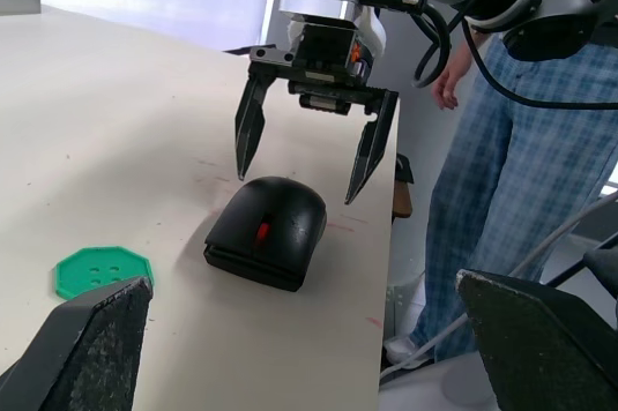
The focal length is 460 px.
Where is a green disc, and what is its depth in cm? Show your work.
Location: (94, 267)
Endpoints: (55, 277), (148, 261)
Size in pixels = sqrt((148 - 55)^2 + (277 - 261)^2) = 94 px
Physical size: about 4.6 cm
Distance = focal length * physical size / size in pixels = 460 * 4.6 / 94 = 22.5 cm
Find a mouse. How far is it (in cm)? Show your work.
Location: (263, 238)
Endpoints: (223, 211), (314, 246)
Size in pixels = sqrt((314 - 223)^2 + (246 - 211)^2) = 97 px
Physical size: about 5.6 cm
Distance = focal length * physical size / size in pixels = 460 * 5.6 / 97 = 26.6 cm
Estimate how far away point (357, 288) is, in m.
0.267
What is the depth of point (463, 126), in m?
0.931
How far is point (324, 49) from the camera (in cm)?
27.8
